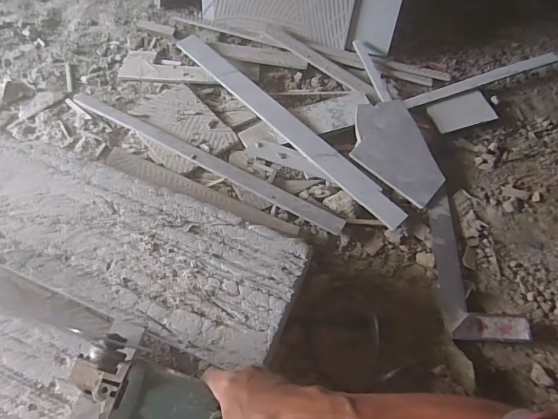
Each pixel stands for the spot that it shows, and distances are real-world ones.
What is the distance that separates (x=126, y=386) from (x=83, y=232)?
0.850 ft

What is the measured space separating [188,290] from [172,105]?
1.388 ft

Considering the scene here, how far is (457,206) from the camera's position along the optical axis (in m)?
0.719

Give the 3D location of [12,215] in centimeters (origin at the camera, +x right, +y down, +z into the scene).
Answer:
(-39.4, 0.9, 58.2)

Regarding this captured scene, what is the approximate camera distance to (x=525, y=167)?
0.782 metres

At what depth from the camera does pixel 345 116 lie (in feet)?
2.573

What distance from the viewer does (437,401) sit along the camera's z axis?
1.113 feet

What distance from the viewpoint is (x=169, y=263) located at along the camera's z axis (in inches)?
21.82

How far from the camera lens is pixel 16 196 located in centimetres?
59.3

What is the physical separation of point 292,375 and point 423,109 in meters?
0.583

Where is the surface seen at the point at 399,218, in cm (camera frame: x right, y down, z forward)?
(20.8, 1.5, 68.1)

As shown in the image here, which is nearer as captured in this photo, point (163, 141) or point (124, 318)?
point (124, 318)

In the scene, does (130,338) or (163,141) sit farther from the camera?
(163,141)

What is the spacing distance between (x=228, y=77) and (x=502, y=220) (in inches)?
23.40

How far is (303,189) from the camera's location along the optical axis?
2.379 ft

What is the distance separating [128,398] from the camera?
0.399 m

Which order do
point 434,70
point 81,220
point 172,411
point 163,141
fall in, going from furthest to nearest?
1. point 434,70
2. point 163,141
3. point 81,220
4. point 172,411

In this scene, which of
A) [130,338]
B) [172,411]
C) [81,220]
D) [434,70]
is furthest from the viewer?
[434,70]

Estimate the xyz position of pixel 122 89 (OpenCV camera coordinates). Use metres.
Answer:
(-0.317, -0.241, 0.794)

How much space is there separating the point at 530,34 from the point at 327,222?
0.740m

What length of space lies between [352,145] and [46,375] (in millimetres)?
605

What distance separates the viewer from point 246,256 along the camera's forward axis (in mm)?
563

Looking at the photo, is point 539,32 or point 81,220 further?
point 539,32
